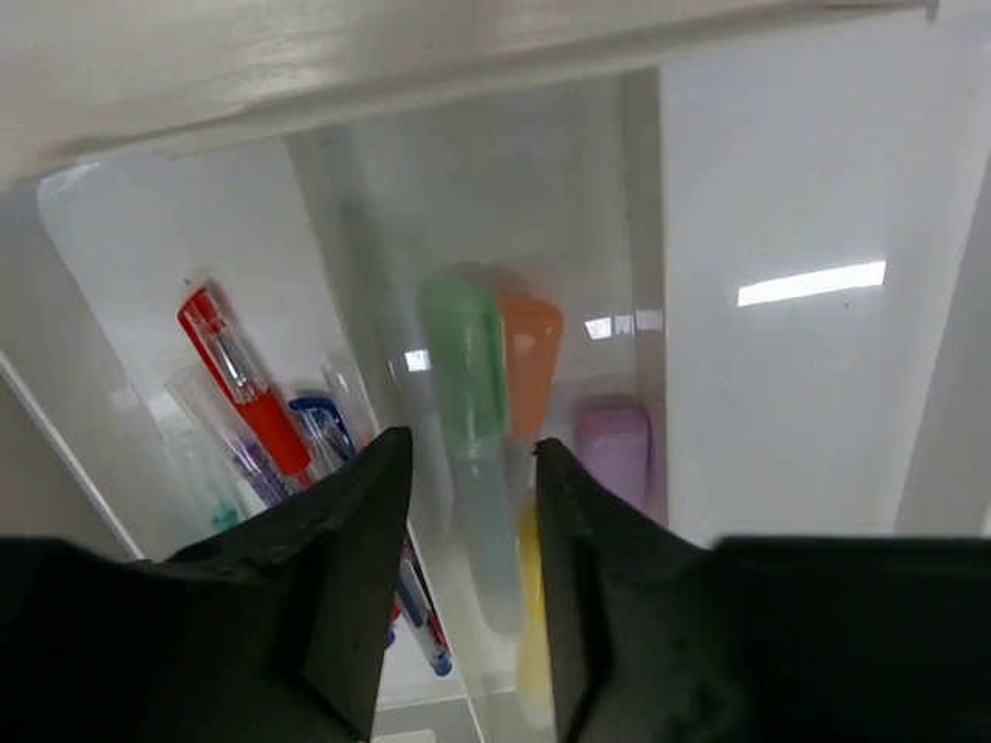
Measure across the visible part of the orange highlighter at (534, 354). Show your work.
Real span ≈ 4.1 cm
Edge pixels: (528, 293), (542, 424)
Span in the image = sqrt((542 - 528)^2 + (424 - 293)^2) = 132 px
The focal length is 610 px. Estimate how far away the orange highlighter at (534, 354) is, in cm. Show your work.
Distance from the camera = focal length * real span / span in the image = 610 * 4.1 / 132 = 18.9 cm
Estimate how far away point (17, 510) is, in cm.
21.8
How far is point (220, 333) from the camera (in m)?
0.177
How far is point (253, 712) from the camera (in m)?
0.063
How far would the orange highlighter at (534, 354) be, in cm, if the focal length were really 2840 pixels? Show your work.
Distance from the camera = focal length * real span / span in the image = 2840 * 4.1 / 132 = 88.2 cm
